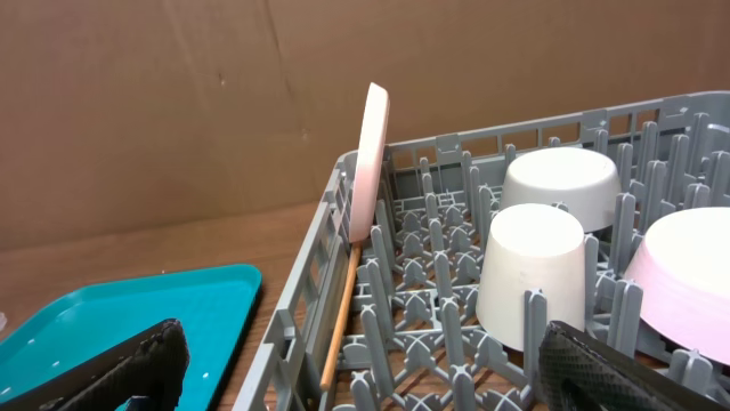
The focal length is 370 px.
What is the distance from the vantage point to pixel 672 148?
16.48 inches

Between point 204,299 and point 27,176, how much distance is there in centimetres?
50.1

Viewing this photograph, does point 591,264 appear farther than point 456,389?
Yes

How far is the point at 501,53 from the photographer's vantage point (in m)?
0.527

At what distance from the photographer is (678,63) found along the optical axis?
0.523m

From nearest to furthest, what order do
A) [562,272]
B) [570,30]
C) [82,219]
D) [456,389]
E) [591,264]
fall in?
1. [456,389]
2. [562,272]
3. [591,264]
4. [570,30]
5. [82,219]

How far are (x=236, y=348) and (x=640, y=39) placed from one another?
2.136 ft

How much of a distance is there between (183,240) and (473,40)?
55.2cm

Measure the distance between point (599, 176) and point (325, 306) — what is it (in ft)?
0.890

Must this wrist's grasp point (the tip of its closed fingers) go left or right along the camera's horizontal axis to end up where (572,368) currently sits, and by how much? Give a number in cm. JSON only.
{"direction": "right", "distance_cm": 4.6}

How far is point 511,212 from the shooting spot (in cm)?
26.2

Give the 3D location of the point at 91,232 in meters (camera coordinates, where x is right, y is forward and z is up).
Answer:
(-0.525, 0.714, -0.055)

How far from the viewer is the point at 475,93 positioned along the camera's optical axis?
1.819 ft

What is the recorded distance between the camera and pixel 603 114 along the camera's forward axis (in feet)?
1.534

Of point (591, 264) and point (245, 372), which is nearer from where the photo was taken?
point (591, 264)

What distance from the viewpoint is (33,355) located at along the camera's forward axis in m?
0.409

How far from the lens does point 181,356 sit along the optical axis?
9.4cm

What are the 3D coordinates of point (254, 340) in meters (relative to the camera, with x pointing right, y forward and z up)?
(-0.107, 0.368, -0.136)

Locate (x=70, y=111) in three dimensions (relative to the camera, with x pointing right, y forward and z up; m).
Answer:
(-0.481, 0.604, 0.153)

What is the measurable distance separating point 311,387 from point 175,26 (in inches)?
20.83

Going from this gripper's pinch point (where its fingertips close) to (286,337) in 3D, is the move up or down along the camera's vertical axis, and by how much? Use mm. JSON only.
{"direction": "down", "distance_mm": 54}

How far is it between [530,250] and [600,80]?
1.466 ft

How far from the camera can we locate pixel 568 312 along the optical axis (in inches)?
9.39

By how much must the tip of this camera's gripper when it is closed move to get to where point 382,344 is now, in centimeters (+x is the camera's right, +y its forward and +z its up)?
(1.4, 15.1, -5.8)

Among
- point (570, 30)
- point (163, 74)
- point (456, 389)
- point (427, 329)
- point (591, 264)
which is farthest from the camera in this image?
point (163, 74)

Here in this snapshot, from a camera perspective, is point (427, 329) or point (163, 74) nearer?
point (427, 329)

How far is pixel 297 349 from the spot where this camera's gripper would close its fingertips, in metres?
0.171
